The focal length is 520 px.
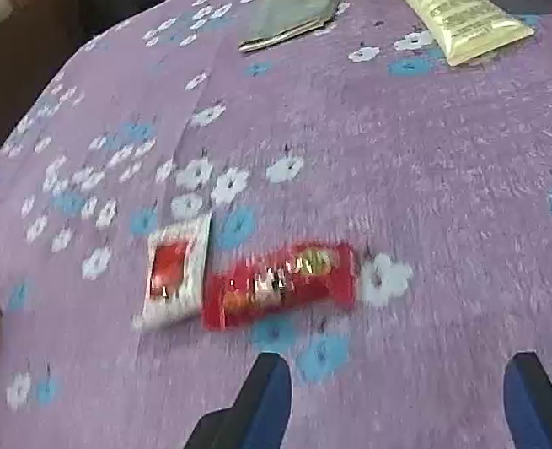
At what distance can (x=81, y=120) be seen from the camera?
50.8cm

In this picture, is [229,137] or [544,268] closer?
[544,268]

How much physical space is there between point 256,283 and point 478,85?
15.1 centimetres

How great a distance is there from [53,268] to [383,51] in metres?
0.265

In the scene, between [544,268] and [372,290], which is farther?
[372,290]

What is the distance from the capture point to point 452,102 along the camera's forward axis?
0.809 feet

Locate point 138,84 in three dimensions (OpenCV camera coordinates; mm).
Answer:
(-140, -135, 490)

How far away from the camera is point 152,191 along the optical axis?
0.329 metres

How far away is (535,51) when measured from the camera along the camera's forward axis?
0.794 ft

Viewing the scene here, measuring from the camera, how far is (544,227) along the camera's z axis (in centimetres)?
17.6

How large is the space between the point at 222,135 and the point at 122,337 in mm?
144

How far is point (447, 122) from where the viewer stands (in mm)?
240

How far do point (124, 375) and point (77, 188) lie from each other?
0.205m

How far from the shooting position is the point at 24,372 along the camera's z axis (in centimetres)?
28.6

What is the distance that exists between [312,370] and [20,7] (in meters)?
1.717

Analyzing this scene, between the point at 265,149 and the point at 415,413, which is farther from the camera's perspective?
the point at 265,149

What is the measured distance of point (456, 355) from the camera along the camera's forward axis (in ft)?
0.538

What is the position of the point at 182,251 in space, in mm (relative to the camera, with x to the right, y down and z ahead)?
(-48, 14, 264)

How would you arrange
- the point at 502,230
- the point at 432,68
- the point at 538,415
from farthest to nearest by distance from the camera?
the point at 432,68 > the point at 502,230 > the point at 538,415

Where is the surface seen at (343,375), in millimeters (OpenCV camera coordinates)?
(23, 55, 182)

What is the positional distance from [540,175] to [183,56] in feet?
1.237

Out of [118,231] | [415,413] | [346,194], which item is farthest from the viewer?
[118,231]

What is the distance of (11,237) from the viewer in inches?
16.12
